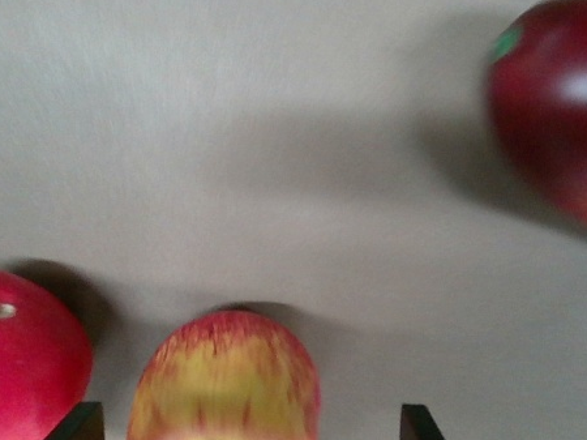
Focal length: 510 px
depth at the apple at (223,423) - 15.0 cm
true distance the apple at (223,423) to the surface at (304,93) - 11.8 cm
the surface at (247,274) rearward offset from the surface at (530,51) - 5.6 cm
